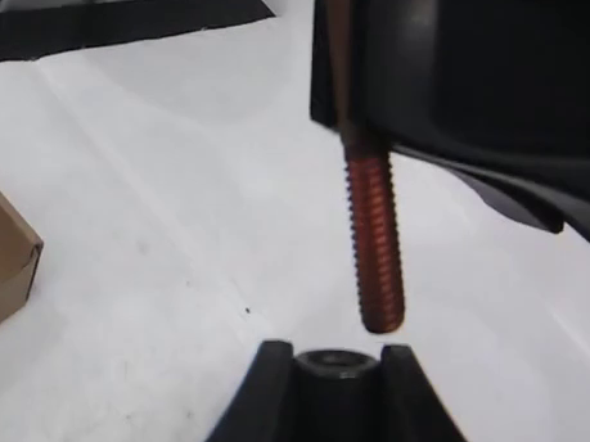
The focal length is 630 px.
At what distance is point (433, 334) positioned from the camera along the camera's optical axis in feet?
1.48

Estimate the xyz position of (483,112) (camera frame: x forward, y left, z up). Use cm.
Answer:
(9.4, -2.8, 1.6)

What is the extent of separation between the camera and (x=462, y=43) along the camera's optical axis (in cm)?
9.2

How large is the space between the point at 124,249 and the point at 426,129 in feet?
1.03

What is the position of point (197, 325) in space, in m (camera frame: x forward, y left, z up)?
(0.373, 0.056, -0.060)

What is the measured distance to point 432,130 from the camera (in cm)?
9.3

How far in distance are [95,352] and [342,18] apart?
0.29 metres

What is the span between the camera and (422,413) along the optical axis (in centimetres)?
9.3

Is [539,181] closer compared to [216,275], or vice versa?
[539,181]

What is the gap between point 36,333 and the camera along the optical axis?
1.095 feet

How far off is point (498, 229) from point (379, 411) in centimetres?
47.2

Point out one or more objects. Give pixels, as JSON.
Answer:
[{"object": "gripped sleeve", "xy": [333, 360]}]

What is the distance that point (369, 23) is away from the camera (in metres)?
0.09

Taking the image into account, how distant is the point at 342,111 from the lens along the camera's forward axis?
0.10 metres

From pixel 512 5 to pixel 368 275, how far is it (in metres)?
0.05

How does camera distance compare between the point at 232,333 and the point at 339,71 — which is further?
the point at 232,333

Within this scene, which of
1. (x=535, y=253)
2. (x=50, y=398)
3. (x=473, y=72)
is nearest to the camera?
(x=473, y=72)

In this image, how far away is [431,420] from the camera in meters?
0.09
